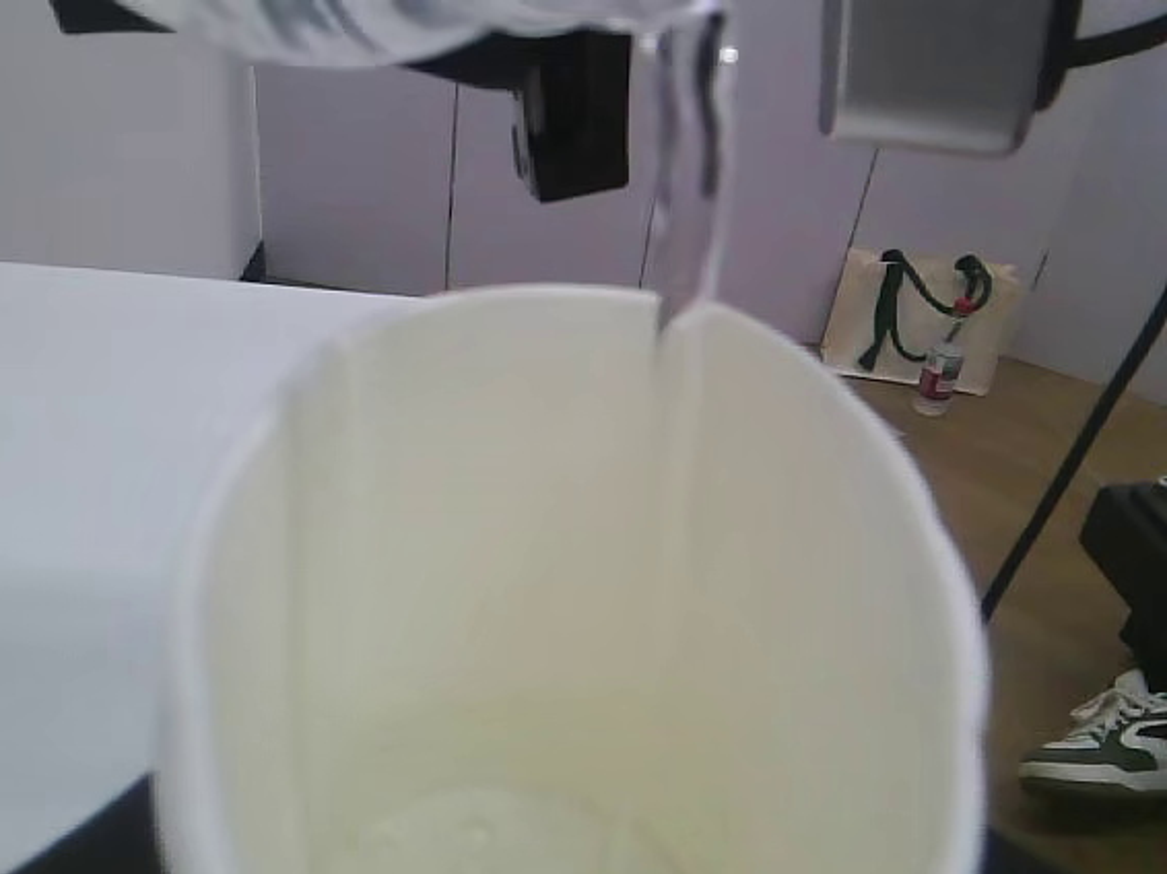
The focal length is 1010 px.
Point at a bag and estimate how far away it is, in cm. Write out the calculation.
Position in the image: (920, 310)
Endpoints: (833, 304), (1011, 331)
Span in pixels = √((1011 - 833)² + (331 - 304)²) = 180 px
Physical span ≈ 37.1 cm
Depth = focal length × physical span / span in pixels = 1010 × 37.1 / 180 = 208.2 cm
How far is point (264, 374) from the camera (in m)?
0.403
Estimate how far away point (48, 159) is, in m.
0.981
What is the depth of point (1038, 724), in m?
1.322
